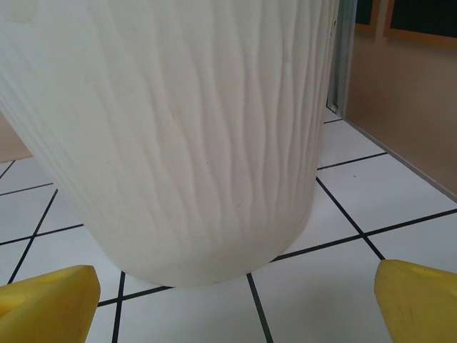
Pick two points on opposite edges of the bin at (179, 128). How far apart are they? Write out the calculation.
Actual size ~ 17.2 cm
Edges: (24, 143), (318, 143)
Size in the image = 318 - 24 = 294 px
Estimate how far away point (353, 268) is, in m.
0.209
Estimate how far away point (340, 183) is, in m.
0.290
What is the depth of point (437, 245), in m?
0.215
